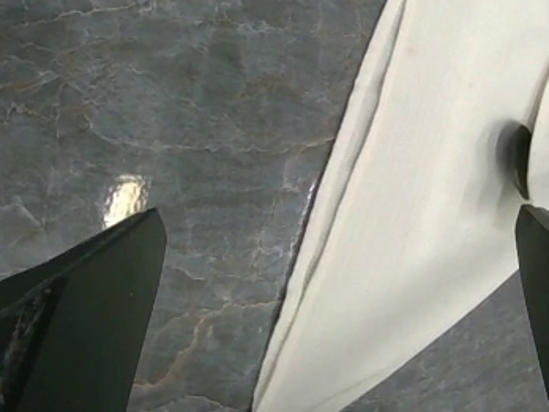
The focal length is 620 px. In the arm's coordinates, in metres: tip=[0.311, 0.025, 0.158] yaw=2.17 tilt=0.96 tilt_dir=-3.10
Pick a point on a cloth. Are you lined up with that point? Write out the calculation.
Cloth: pixel (513, 22)
Going straight down, the gripper lands at: (134, 157)
Offset right in the image ≈ 0.254 m
Offset up in the image ≈ 0.070 m
Image right, in the arm's axes = (cos(yaw), sin(yaw)) = (cos(2.17), sin(2.17)) = (-0.564, 0.826)
Image up, in the arm's axes = (-sin(yaw), cos(yaw)) = (-0.826, -0.564)
Move = offset right × image right + offset up × image up = 0.254 × (-0.564, 0.826) + 0.070 × (-0.826, -0.564) = (-0.201, 0.170) m
Goal = tip + move = (0.311, 0.025) + (-0.201, 0.170) = (0.110, 0.195) m
Distance to move = √((-0.201)² + 0.170²) = 0.263 m
Lined up (within 0.02 m)? 0.263 ≥ 0.02, so no
